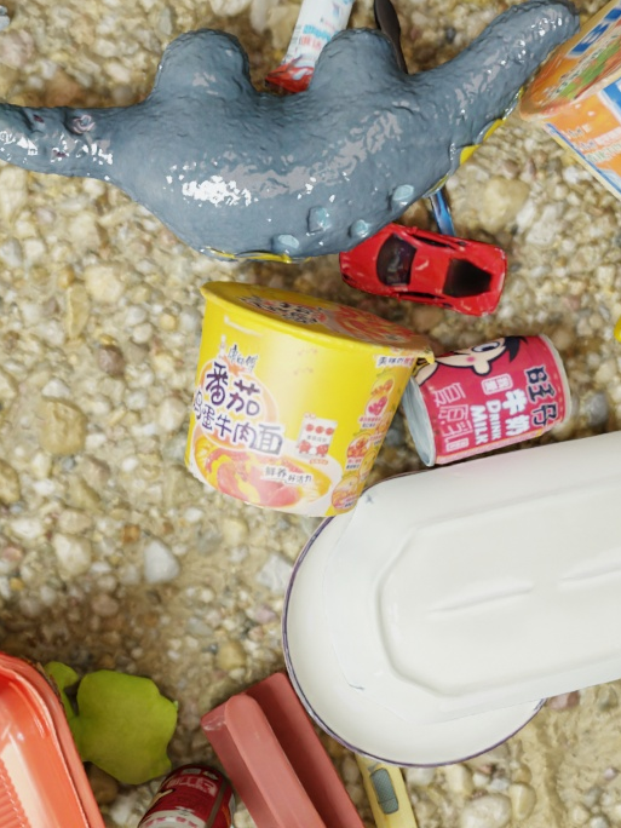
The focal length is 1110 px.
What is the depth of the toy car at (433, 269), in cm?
70.3
